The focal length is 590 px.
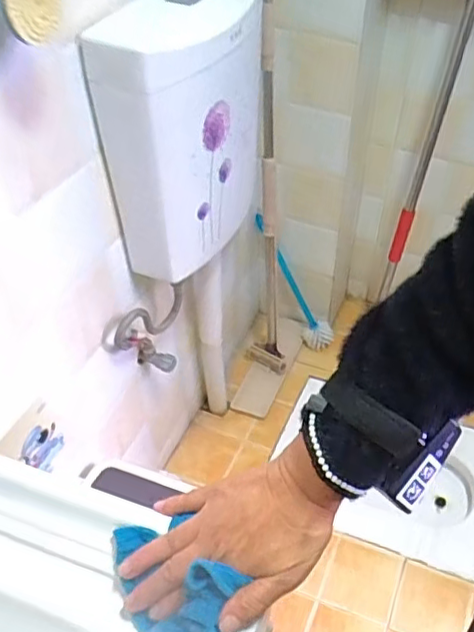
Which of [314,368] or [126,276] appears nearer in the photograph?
[126,276]

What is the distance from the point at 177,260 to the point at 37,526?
0.64m

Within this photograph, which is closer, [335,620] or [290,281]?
[335,620]

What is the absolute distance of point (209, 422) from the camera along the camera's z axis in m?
1.60

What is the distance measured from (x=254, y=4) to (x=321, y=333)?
955 millimetres

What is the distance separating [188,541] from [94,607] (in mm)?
105

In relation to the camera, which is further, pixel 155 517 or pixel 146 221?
pixel 146 221

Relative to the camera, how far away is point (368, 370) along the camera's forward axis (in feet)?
1.19

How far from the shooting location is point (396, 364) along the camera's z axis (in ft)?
1.14

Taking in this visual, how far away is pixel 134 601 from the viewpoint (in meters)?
0.43

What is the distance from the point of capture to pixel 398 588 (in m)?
1.23

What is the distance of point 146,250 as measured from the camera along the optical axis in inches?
41.09

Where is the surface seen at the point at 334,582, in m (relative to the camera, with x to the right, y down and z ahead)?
(0.212, 0.581, 1.251)

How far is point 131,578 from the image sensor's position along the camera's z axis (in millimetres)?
439

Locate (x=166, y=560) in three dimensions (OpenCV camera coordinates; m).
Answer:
(-0.050, 0.174, 0.422)

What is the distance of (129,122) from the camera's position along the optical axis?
86.2 cm

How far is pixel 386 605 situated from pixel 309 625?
0.563 ft

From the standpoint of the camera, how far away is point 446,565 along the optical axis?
141.3 centimetres

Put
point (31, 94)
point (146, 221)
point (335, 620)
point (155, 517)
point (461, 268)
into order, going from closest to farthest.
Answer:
point (461, 268) → point (155, 517) → point (31, 94) → point (146, 221) → point (335, 620)

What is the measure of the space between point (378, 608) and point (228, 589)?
1.00 meters

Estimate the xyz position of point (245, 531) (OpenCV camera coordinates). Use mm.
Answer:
(6, 144, 391)

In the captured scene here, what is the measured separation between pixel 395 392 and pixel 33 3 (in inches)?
21.31

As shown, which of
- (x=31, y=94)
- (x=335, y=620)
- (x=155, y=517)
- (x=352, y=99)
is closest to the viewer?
(x=155, y=517)
